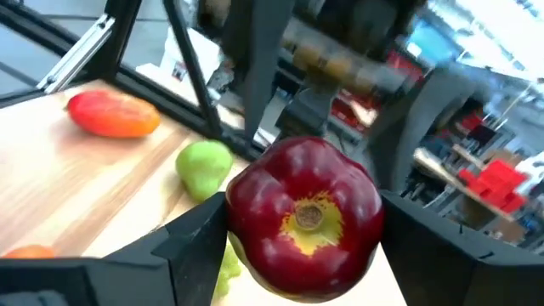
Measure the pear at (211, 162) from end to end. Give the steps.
Real size ≈ 7.5 cm
Edges: (182, 182), (229, 151)
Size in pixels = sqrt((229 - 182)^2 + (182 - 151)^2) = 56 px
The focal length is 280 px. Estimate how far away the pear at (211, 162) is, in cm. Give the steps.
Distance = focal length * real size / size in pixels = 280 * 7.5 / 56 = 37.5 cm
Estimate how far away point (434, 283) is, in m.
0.070
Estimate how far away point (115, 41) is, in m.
0.449
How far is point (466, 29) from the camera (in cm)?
412.0
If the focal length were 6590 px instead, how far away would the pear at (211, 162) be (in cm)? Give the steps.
Distance = focal length * real size / size in pixels = 6590 * 7.5 / 56 = 882.6 cm
